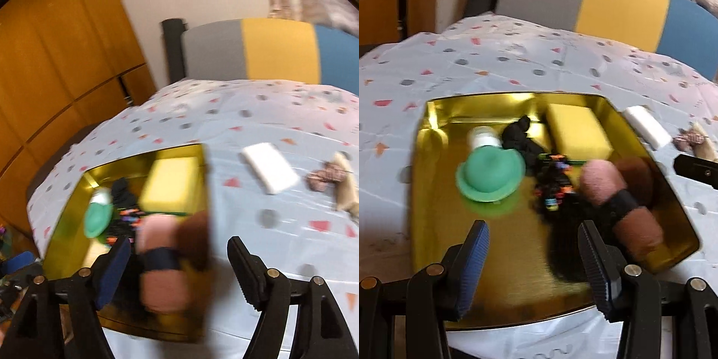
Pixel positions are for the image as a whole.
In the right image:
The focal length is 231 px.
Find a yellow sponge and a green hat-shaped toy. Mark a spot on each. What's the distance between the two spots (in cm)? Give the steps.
Yellow sponge: pixel (578, 130), depth ≈ 30.4 cm
Green hat-shaped toy: pixel (489, 174), depth ≈ 23.6 cm
Difference across the image ≈ 11.9 cm
Depth difference = 30.4 - 23.6 = 6.8 cm
Distance = √(difference across the image² + depth difference²) = √(11.9² + 6.8²) = 13.7 cm
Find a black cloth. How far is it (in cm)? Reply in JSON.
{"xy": [517, 136], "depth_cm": 27.7}
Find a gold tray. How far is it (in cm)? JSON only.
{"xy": [433, 202], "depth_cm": 23.9}
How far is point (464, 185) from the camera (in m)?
0.241
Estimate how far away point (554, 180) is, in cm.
24.2
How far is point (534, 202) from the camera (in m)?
0.262
